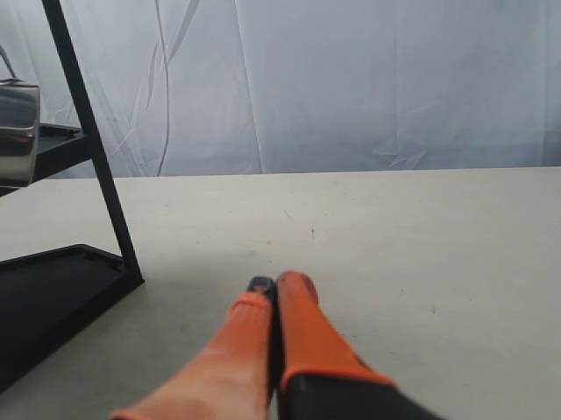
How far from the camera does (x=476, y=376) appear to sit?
0.327 metres

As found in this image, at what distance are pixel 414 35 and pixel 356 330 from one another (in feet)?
1.566

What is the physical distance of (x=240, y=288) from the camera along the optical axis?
0.454m

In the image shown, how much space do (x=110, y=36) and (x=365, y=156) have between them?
0.492 metres

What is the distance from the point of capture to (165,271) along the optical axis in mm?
495

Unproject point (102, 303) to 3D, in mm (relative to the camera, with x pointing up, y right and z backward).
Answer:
(-112, -179, -440)

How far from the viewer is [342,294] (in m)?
0.427

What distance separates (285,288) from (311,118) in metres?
0.669

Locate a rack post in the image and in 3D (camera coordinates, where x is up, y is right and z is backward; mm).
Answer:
[92,149], at (40, -172, -400)

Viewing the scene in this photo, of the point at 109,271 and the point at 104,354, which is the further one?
the point at 109,271

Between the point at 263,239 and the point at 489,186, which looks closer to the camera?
the point at 263,239

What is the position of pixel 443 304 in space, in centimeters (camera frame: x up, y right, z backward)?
(-10.2, 15.0, -40.0)

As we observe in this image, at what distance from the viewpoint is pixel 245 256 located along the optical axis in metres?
0.504

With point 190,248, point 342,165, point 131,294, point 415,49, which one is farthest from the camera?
point 342,165

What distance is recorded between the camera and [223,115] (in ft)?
2.568

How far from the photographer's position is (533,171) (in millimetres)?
623

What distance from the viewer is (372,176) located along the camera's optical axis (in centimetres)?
66.5

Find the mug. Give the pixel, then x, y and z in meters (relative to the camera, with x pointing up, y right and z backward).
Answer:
(17,131), at (0.041, -0.174, -0.290)

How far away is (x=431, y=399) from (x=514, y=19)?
55.8cm
